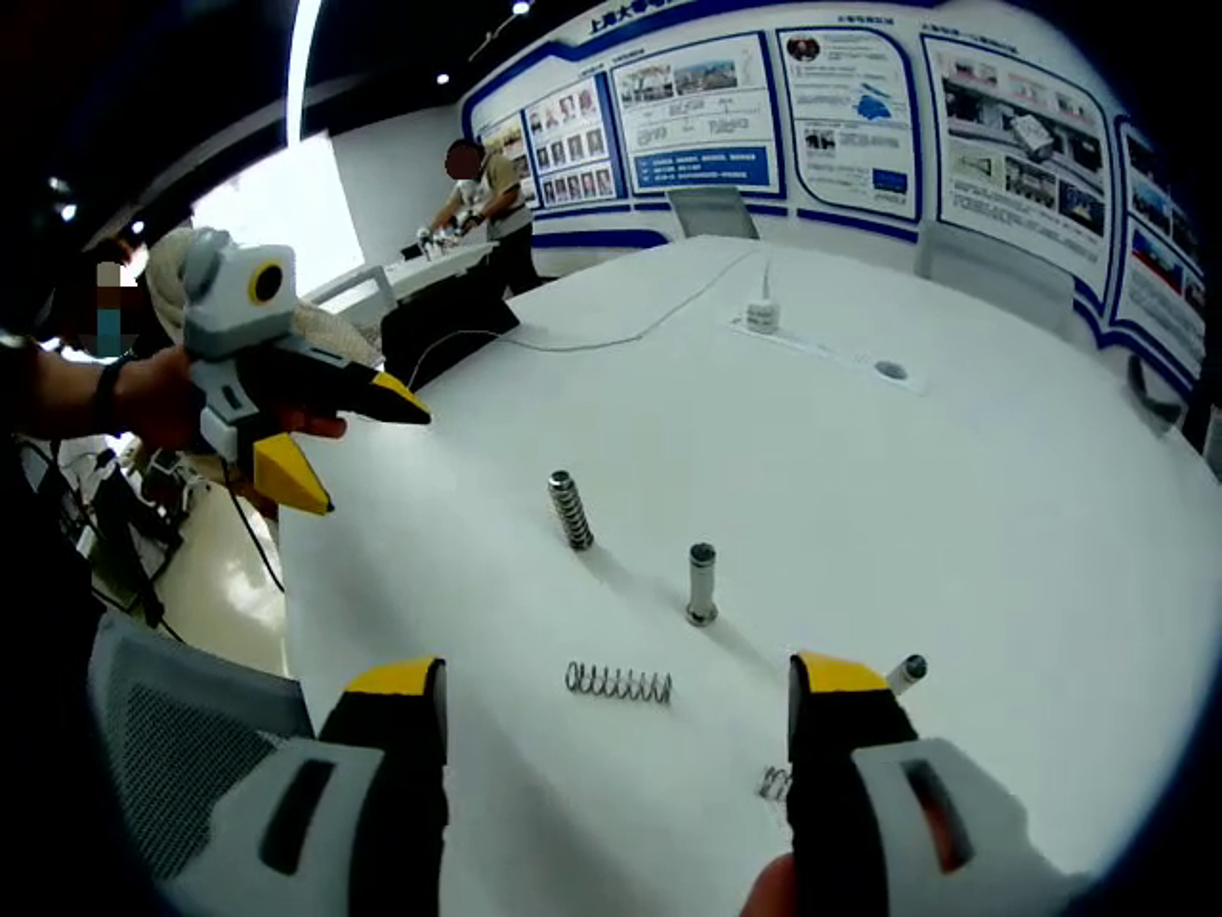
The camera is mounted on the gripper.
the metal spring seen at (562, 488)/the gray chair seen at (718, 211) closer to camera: metal spring
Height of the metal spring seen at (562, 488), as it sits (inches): 2.2
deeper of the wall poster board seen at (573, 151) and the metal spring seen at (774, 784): wall poster board
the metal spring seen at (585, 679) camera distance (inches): 7.4
